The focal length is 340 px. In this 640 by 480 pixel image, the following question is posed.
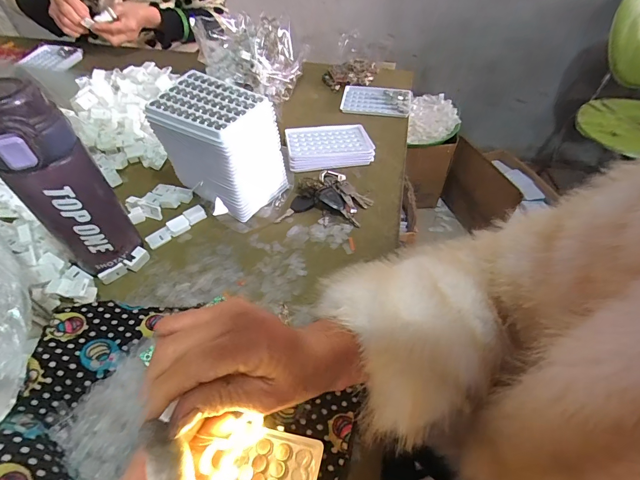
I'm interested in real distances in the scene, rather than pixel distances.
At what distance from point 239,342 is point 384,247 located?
25.9 centimetres

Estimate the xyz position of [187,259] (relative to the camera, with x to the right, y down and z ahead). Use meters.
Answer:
(-0.161, 0.024, 0.413)

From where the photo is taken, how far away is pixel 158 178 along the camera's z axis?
518 mm

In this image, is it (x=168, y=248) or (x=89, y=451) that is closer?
(x=89, y=451)

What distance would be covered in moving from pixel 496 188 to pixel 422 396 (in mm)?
1261

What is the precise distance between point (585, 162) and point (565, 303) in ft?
5.59

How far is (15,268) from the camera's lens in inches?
11.51

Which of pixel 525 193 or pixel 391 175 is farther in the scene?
pixel 525 193

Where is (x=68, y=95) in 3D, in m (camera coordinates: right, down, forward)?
(-0.455, -0.263, 0.613)

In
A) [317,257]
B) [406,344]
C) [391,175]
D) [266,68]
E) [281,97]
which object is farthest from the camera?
[281,97]

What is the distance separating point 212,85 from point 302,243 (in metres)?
0.23

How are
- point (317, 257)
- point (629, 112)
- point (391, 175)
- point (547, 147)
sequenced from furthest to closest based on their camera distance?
point (547, 147)
point (629, 112)
point (391, 175)
point (317, 257)

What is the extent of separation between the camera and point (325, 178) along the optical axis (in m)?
0.47

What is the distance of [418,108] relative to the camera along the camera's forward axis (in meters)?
1.27

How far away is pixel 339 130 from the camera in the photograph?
56.0cm

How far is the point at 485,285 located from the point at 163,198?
41.9 cm

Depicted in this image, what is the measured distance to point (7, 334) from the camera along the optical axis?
277mm

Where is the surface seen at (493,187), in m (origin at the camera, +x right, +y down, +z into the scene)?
(0.672, -0.205, 1.312)

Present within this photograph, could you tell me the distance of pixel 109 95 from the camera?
574mm

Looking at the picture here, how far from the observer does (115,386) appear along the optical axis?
11.88 inches

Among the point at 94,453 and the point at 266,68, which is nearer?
the point at 94,453

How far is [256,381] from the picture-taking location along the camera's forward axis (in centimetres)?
20.5

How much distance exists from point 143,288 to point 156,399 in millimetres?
225
